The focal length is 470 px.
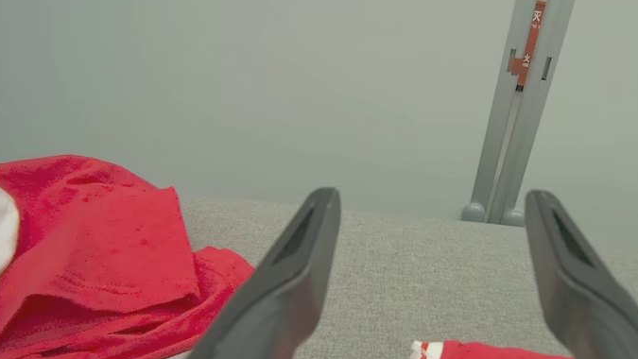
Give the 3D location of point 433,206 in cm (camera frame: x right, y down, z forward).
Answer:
(19.4, 4.6, 76.7)

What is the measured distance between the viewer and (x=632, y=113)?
0.645 m

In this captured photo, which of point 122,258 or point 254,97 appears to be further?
point 254,97

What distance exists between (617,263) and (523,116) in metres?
0.342

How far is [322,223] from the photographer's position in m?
0.095

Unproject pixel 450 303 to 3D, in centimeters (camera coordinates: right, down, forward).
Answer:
(9.5, 9.1, 32.4)

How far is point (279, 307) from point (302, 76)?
0.651m

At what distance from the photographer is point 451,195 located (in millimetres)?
757

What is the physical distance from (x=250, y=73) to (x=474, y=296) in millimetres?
501

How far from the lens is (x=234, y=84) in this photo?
2.377 ft

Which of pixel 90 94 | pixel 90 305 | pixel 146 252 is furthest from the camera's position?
pixel 90 94

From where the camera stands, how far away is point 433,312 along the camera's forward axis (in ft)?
1.038

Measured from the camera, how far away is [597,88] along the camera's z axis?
640 mm

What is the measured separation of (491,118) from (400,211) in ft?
0.718

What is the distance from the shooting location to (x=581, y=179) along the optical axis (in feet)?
2.310

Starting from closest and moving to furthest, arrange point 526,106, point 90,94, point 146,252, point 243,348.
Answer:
point 243,348 → point 146,252 → point 526,106 → point 90,94

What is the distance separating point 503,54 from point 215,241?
0.495 m

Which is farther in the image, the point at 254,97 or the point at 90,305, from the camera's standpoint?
the point at 254,97

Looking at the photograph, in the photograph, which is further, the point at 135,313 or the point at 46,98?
the point at 46,98

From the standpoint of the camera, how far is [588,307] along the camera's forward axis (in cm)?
6.9

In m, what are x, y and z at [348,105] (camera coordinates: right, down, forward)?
(0.046, -0.114, 0.715)

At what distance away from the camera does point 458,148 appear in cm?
72.1

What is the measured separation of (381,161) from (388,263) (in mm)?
390
